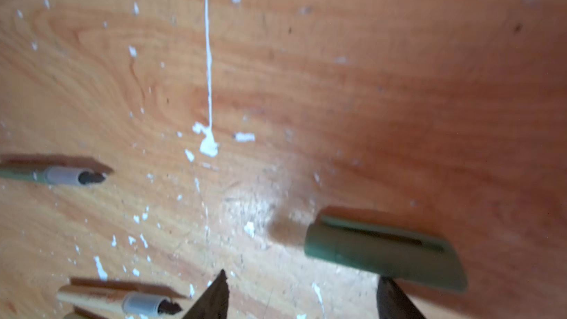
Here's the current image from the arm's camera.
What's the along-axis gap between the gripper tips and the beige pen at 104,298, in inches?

Approximately 1.5 in

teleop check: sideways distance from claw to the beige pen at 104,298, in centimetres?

13.2 cm to the left

